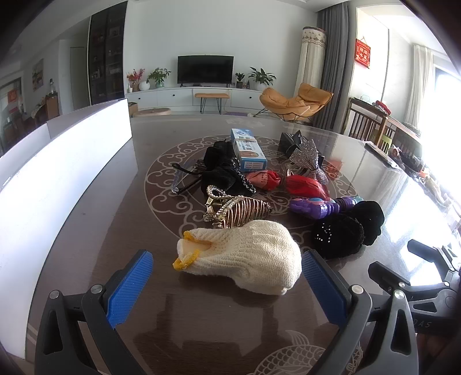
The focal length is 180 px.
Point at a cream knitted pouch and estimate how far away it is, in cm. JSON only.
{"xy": [247, 256], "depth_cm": 11.8}
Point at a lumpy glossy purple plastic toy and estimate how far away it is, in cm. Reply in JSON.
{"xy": [313, 206], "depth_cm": 17.2}
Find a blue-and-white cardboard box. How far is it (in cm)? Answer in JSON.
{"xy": [247, 150], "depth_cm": 28.6}
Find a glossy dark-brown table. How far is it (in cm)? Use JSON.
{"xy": [86, 230], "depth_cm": 16.3}
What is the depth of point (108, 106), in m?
0.240
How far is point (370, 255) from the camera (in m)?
0.162
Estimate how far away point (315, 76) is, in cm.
197.0
